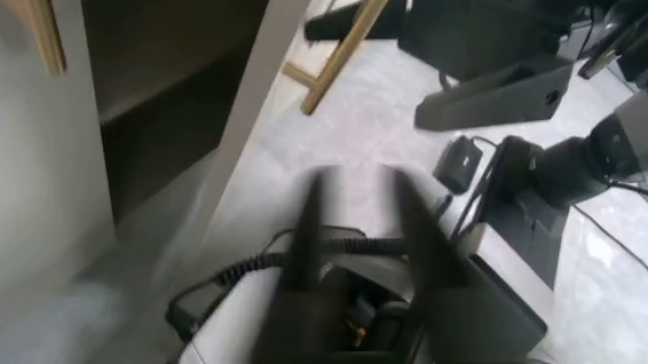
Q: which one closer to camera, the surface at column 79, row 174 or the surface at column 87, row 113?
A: The surface at column 87, row 113.
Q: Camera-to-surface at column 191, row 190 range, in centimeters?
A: 79.2 cm.
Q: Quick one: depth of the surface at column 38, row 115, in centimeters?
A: 25.9 cm.
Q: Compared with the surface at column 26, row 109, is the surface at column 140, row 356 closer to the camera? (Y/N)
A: N.
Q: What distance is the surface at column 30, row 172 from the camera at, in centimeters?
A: 29.2 cm.
